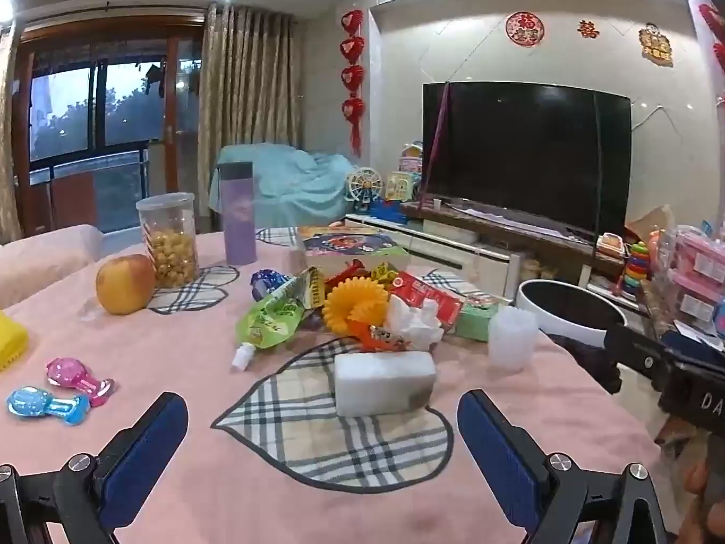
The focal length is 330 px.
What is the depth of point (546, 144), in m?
1.120
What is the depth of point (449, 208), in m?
1.652
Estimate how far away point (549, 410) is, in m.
0.237
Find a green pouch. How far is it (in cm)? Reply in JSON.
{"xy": [270, 322], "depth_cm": 31.9}
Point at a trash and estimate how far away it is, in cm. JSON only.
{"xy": [352, 306], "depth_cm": 32.3}
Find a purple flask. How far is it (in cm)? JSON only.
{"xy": [238, 213], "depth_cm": 55.8}
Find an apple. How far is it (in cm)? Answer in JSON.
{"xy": [124, 285], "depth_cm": 37.3}
